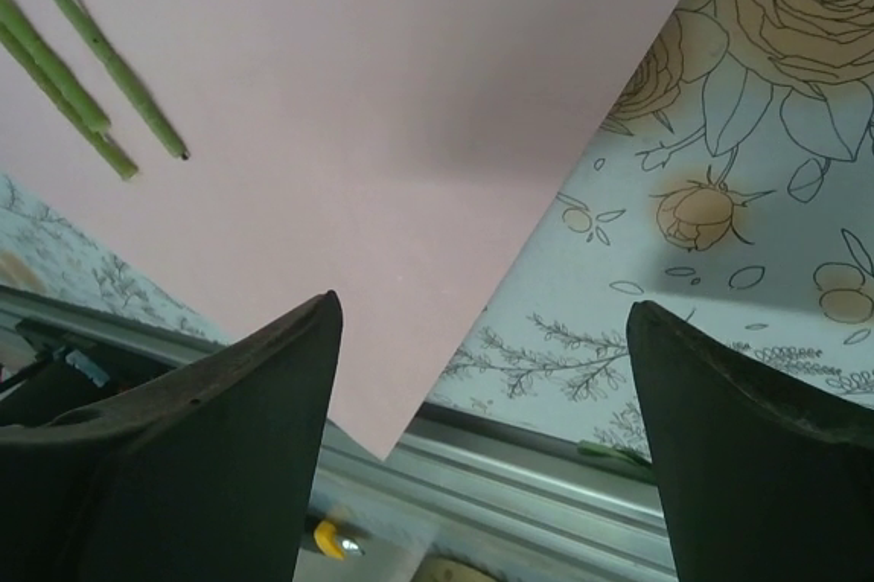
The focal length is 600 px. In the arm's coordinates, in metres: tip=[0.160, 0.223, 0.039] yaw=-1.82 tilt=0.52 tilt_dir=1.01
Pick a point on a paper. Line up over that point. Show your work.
Paper: at (384, 55)
Going straight down, the gripper lands at: (530, 249)
Error right in the picture: about -0.042 m
Error up in the picture: about 0.049 m
Picture right, in the arm's axes = (cos(yaw), sin(yaw)) = (cos(-1.82), sin(-1.82)) = (-0.247, -0.969)
Picture up, in the arm's axes = (-sin(yaw), cos(yaw)) = (0.969, -0.247)
Move = error right * picture right + error up * picture up = -0.042 * (-0.247, -0.969) + 0.049 * (0.969, -0.247) = (0.058, 0.029) m
New position = tip + move = (0.160, 0.223) + (0.058, 0.029) = (0.218, 0.252) m
Length of the move = sqrt(0.058^2 + 0.029^2) = 0.065 m
Lined up to begin with (within 0.02 m)? 0.065 >= 0.02, so no
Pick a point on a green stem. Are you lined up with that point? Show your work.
Green stem: at (82, 23)
Going straight down, the gripper lands at: (530, 249)
Error right in the picture: about -0.160 m
Error up in the picture: about 0.038 m
Picture right, in the arm's axes = (cos(yaw), sin(yaw)) = (cos(-1.82), sin(-1.82)) = (-0.247, -0.969)
Picture up, in the arm's axes = (-sin(yaw), cos(yaw)) = (0.969, -0.247)
Move = error right * picture right + error up * picture up = -0.160 * (-0.247, -0.969) + 0.038 * (0.969, -0.247) = (0.076, 0.146) m
New position = tip + move = (0.160, 0.223) + (0.076, 0.146) = (0.236, 0.369) m
Length of the move = sqrt(0.076^2 + 0.146^2) = 0.165 m
Lined up (within 0.02 m)? 0.165 >= 0.02, so no
